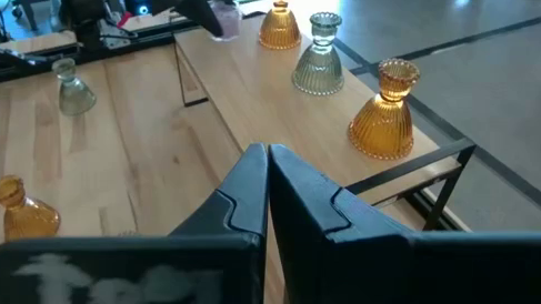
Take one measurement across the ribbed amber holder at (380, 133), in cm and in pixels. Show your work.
Real span ≈ 9.9 cm
Edges: (378, 157), (388, 60)
Span in pixels = √((388 - 378)² + (157 - 60)²) = 98 px
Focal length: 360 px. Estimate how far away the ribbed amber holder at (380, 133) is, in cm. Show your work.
Depth = focal length × real span / span in pixels = 360 × 9.9 / 98 = 36.4 cm
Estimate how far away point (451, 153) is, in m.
0.333
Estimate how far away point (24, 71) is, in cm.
74.5
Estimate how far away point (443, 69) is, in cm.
221.9
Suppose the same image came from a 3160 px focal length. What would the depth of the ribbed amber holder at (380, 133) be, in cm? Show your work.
Depth = focal length × real span / span in pixels = 3160 × 9.9 / 98 = 319.2 cm
